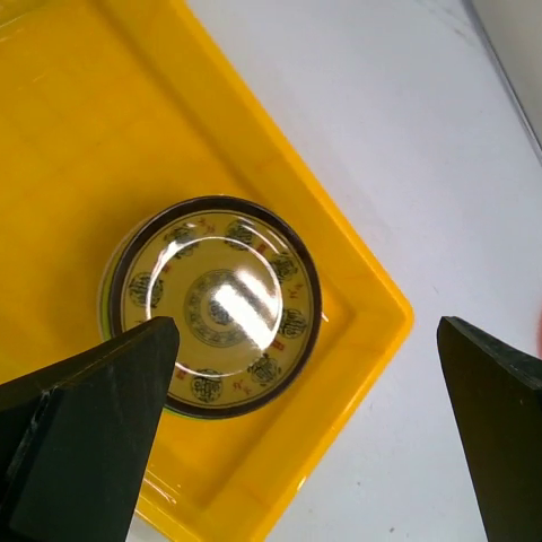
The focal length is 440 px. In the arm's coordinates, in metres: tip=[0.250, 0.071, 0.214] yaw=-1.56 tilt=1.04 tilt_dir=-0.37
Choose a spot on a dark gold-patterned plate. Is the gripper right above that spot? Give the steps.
Dark gold-patterned plate: at (218, 264)
Spot straight below the gripper: (177, 311)
Gap right in the picture ≈ 0.028 m
Gap up in the picture ≈ 0.032 m
Picture right, in the arm's axes = (cos(yaw), sin(yaw)) = (cos(-1.56), sin(-1.56)) = (0.011, -1.000)
Picture up, in the arm's axes = (-sin(yaw), cos(yaw)) = (1.000, 0.011)
Move = gap right * picture right + gap up * picture up = 0.028 * (0.011, -1.000) + 0.032 * (1.000, 0.011) = (0.032, -0.028) m
New position = tip + move = (0.250, 0.071) + (0.032, -0.028) = (0.282, 0.043) m
Distance to move = sqrt(0.032^2 + (-0.028)^2) = 0.043 m
Lined up (within 0.02 m)? 0.043 >= 0.02, so no
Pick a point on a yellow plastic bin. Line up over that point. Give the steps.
Yellow plastic bin: at (105, 113)
Spot straight below the gripper: (177, 311)
Gap right in the picture ≈ -0.041 m
Gap up in the picture ≈ 0.140 m
Picture right, in the arm's axes = (cos(yaw), sin(yaw)) = (cos(-1.56), sin(-1.56)) = (0.011, -1.000)
Picture up, in the arm's axes = (-sin(yaw), cos(yaw)) = (1.000, 0.011)
Move = gap right * picture right + gap up * picture up = -0.041 * (0.011, -1.000) + 0.140 * (1.000, 0.011) = (0.140, 0.043) m
New position = tip + move = (0.250, 0.071) + (0.140, 0.043) = (0.390, 0.114) m
Distance to move = sqrt(0.140^2 + 0.043^2) = 0.146 m
Lined up already (within 0.02 m)? 0.146 >= 0.02, so no
